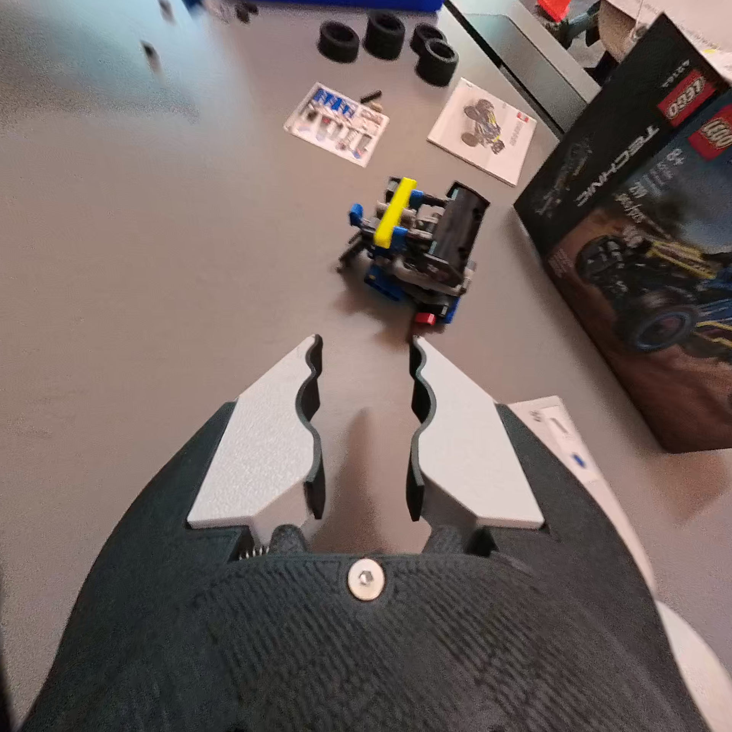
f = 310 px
- please estimate depth for the sticker sheet at pixel (336,122)
- Looks like 296 mm.
- please estimate depth for the instruction booklet at pixel (483,132)
- Looks like 344 mm.
- please estimate depth for point (100,454)
- Looks like 161 mm.
- please estimate depth for point (158,413)
- Looks like 174 mm.
